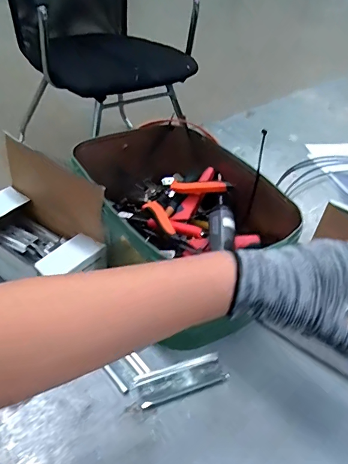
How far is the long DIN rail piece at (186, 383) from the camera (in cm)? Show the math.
Opposite edges: (136, 394), (221, 366)
Real size: about 10.1 cm
Apparent size = sqrt((221 - 136)^2 + (394 - 366)^2) = 89 px
Focal length: about 430 px
Depth = focal length * real size / apparent size = 430 * 10.1 / 89 = 48.8 cm
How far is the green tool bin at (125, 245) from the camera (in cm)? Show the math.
Opposite edges: (110, 134), (239, 329)
Real size: about 33.3 cm
Apparent size = sqrt((239 - 110)^2 + (329 - 134)^2) = 234 px
Depth = focal length * real size / apparent size = 430 * 33.3 / 234 = 61.2 cm
